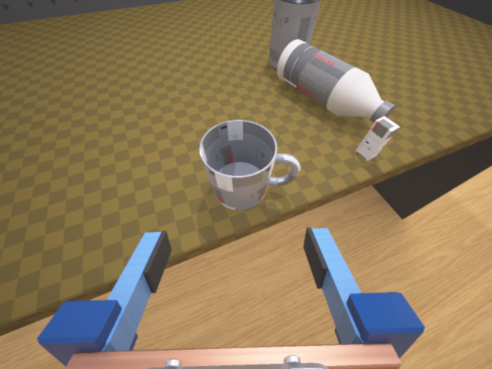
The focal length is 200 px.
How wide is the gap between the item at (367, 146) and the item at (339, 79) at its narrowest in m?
0.024 metres

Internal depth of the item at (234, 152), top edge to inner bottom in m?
0.065 metres

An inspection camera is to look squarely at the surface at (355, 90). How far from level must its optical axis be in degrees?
41 degrees

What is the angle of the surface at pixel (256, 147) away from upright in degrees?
3 degrees

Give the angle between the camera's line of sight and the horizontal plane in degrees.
57 degrees

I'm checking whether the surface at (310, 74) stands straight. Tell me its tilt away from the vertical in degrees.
29 degrees

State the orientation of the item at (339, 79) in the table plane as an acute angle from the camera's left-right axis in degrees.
52 degrees

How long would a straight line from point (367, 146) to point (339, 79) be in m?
0.102 metres

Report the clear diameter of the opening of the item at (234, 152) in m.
0.071 metres

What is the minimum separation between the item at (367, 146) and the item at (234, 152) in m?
0.116 metres

